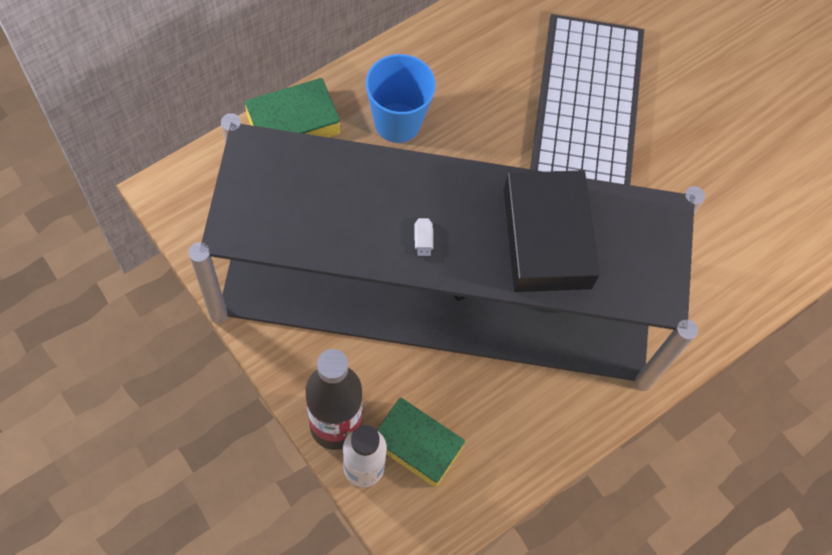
### Say which is nearer to the lens: the box near [550, 231] or the sponge near [296, 109].
The box

### Say which is nearer to the lens: pixel [339, 392] or pixel [523, 316].
Pixel [339, 392]

### Say which is nearer to the lens: pixel [20, 52] or the bottle near [333, 400].
The bottle near [333, 400]

